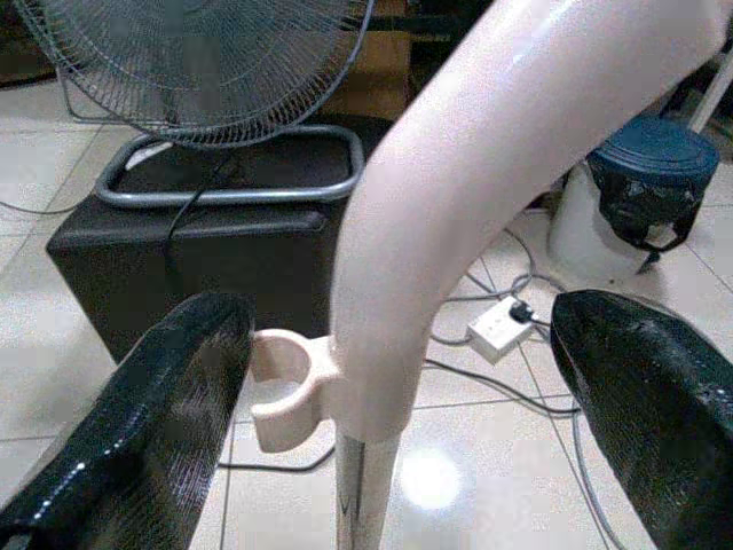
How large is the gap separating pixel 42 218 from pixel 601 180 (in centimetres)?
127.1

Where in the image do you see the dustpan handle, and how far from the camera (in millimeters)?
[459, 194], 74 millimeters

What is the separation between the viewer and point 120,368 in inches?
2.70

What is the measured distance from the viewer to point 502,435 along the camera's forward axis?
30.34 inches

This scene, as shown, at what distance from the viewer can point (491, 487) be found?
2.334ft

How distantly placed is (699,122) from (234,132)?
1.015 meters

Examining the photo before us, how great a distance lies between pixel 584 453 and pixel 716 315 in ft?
1.545

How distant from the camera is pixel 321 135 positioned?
2.715 feet

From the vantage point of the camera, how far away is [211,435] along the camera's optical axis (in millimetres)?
77

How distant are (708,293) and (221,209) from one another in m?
1.023

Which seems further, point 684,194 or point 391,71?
point 391,71

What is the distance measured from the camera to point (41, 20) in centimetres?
56.5

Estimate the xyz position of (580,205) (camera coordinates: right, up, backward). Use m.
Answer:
(0.439, 0.130, -0.958)

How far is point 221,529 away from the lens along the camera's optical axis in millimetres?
651

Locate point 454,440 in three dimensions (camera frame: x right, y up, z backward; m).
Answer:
(0.141, -0.284, -0.760)

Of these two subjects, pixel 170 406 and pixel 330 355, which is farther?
pixel 330 355

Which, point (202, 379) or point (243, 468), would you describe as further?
point (243, 468)

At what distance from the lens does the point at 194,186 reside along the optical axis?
2.272 feet
